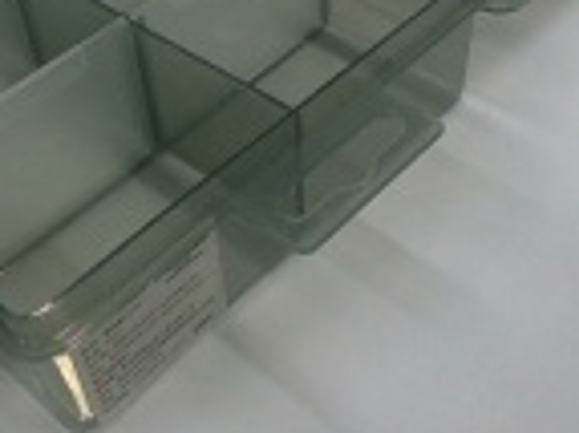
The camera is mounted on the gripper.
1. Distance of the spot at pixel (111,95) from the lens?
19.4 centimetres
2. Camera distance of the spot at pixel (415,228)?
20.1 centimetres
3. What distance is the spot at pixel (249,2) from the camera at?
21.5 centimetres
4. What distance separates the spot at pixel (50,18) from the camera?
21.3 centimetres
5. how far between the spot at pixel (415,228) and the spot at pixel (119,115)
7.2 centimetres
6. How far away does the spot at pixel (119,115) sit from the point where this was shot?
19.9 centimetres
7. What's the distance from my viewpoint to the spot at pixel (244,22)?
21.8 centimetres
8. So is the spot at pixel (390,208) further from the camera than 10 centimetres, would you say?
Yes
